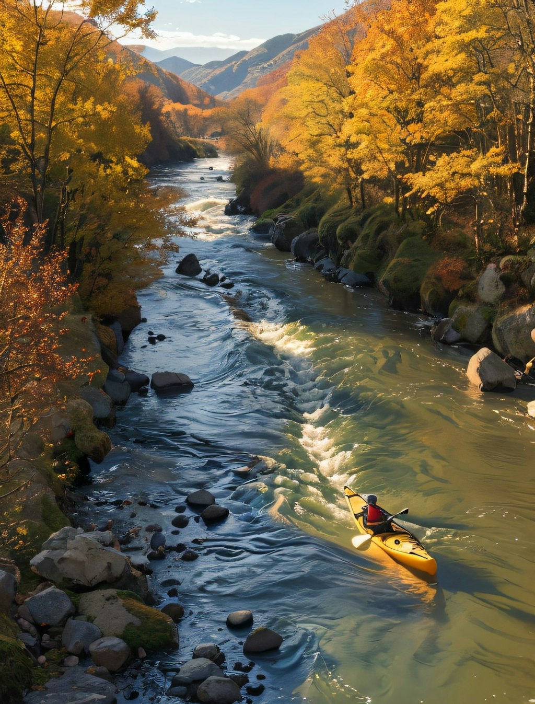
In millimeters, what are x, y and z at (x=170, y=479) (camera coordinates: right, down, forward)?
(-2138, 2812, 13414)

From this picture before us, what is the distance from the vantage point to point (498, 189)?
22.6 m

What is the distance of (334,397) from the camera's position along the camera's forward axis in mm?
17062

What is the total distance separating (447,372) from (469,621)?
10278mm

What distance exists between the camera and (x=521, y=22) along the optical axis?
18.3m

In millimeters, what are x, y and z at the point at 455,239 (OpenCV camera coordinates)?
(7418, -4457, 24016)

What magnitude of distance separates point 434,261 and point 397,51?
26.5 ft

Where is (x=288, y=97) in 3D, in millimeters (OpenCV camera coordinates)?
(1272, -15268, 36562)

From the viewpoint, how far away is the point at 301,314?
2431 centimetres

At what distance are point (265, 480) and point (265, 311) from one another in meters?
13.3

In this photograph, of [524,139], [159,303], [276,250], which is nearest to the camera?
[524,139]

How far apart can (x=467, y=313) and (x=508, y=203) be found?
15.3 feet

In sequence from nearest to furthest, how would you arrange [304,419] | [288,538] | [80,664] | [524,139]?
[80,664], [288,538], [304,419], [524,139]

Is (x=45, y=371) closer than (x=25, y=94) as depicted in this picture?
Yes

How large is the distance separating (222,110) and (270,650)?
49.0m

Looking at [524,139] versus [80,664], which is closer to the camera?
[80,664]

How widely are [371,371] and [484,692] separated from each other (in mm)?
11493

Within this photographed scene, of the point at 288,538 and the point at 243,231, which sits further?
the point at 243,231

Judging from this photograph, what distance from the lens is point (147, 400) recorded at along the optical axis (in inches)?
689

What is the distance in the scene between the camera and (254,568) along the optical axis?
33.8ft

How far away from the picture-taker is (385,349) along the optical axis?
20141 millimetres

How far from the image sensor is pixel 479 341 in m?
20.0

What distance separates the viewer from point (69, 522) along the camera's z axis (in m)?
10.4
